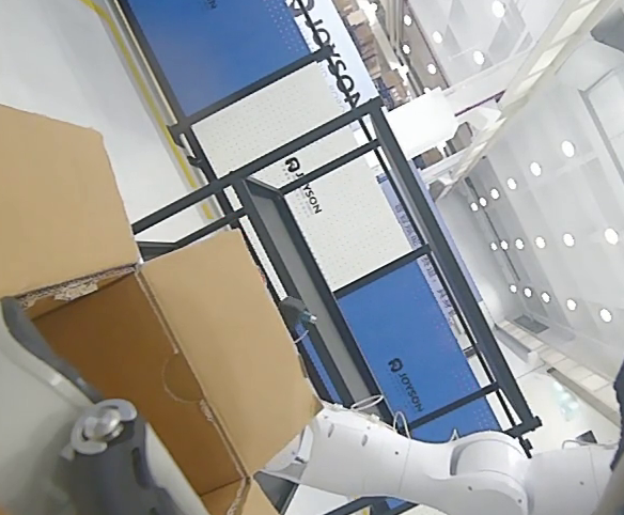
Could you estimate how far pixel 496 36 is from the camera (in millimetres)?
6612

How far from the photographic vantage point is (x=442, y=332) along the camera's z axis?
124.19 inches

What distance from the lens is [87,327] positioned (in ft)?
1.637

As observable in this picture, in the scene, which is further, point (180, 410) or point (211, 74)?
point (211, 74)

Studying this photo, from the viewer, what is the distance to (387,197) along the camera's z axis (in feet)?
10.746

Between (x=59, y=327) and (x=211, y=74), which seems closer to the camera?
(x=59, y=327)

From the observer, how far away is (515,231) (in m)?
7.156

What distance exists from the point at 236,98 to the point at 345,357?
245.9cm

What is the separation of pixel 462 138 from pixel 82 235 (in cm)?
721.9

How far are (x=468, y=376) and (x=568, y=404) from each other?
13.558ft

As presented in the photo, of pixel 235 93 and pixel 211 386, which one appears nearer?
pixel 211 386

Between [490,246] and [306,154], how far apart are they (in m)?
4.772

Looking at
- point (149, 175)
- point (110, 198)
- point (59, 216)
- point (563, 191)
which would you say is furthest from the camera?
point (563, 191)

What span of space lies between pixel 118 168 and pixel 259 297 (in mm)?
2121

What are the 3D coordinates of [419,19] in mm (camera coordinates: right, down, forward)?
(1433, -3215, 6849)

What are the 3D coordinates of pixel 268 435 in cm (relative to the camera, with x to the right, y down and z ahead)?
(-4.4, 18.2, 53.0)

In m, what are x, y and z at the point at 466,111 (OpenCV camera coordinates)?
(2.082, -1.993, 6.799)

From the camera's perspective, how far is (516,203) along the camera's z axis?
7.116m

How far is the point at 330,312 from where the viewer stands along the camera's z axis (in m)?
1.381

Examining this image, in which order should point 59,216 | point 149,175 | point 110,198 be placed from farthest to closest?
point 149,175 → point 110,198 → point 59,216

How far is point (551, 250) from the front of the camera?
7.058m

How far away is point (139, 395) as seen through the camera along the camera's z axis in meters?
0.500

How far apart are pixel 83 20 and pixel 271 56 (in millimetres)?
1026
